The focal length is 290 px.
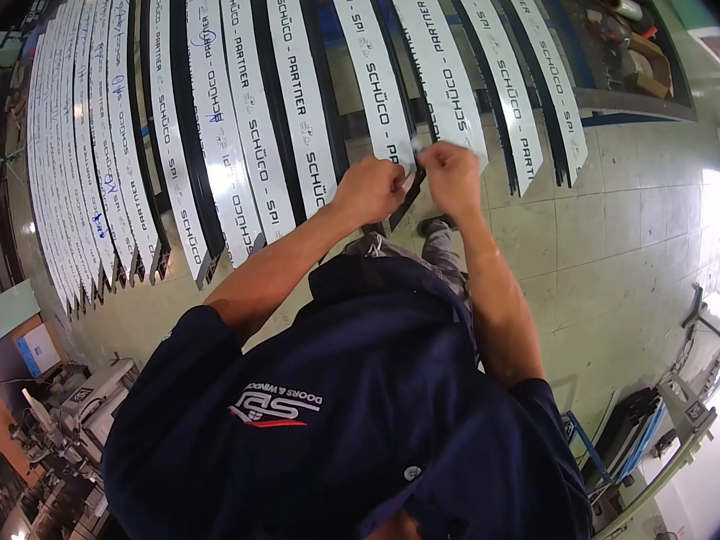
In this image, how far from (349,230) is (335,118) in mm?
242

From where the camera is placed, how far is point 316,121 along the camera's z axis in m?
0.429

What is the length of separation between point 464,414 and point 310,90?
0.497 metres

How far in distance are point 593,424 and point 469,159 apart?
313.3 centimetres

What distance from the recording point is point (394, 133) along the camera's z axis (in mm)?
429

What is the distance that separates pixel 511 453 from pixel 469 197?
1.002 ft

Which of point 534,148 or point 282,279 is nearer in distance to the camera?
point 282,279

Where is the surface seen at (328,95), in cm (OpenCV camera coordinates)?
(-5.5, -31.6, 45.3)

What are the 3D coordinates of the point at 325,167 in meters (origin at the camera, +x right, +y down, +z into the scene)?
(-0.057, -0.169, 0.455)

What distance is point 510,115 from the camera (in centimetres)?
40.0

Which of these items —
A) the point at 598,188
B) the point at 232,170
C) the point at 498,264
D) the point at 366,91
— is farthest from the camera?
the point at 598,188

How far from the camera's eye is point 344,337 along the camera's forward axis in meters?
0.273

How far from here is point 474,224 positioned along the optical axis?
0.357m

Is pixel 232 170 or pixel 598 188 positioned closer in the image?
pixel 232 170

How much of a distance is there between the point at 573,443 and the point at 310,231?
107.44 inches

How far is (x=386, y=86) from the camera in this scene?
403 mm

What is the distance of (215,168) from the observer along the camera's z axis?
46.0 cm

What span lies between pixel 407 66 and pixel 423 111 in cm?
9.4

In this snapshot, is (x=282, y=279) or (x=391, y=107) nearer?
(x=282, y=279)

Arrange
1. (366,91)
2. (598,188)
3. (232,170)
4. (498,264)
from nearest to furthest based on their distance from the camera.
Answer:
(498,264) → (366,91) → (232,170) → (598,188)

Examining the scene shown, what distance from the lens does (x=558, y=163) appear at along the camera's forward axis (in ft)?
1.463

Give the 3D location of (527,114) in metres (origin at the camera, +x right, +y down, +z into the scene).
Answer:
(0.296, -0.275, 0.391)

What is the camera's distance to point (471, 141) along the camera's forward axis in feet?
1.381
